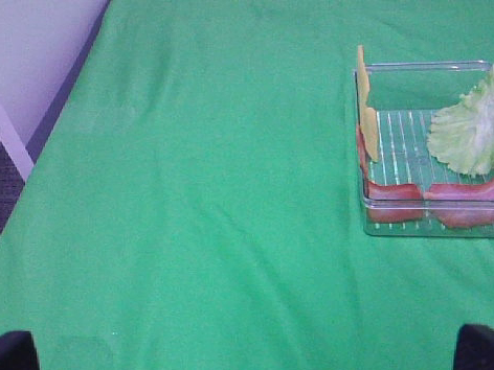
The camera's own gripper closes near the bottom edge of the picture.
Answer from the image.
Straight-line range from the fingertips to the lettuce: 44 centimeters.
